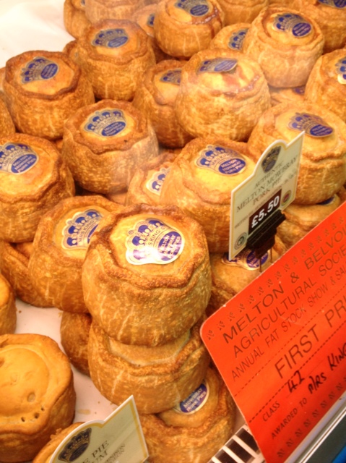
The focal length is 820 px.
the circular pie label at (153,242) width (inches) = 1.8
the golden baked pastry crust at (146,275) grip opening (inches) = 3.8
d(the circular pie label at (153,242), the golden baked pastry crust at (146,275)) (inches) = 1.1
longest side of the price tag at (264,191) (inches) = 4.4
